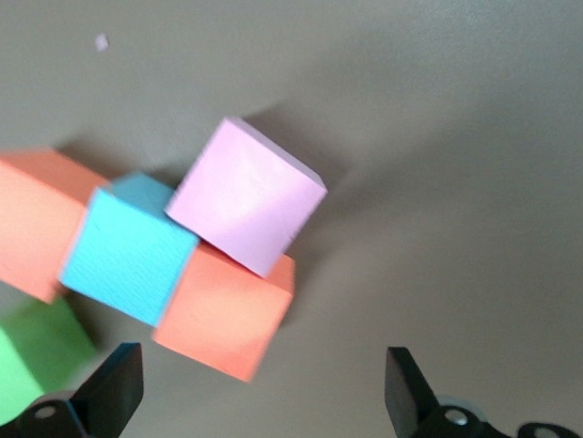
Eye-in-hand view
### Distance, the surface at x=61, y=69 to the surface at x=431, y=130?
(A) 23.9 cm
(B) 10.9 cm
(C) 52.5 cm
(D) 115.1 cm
(A)

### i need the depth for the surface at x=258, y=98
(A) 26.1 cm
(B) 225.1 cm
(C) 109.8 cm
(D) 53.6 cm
(A)

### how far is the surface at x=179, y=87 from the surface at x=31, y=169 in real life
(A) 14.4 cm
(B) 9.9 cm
(B)

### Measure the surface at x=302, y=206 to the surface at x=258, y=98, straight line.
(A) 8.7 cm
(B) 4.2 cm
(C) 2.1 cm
(A)

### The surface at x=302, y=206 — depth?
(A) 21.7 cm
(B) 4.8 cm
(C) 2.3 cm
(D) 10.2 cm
(A)

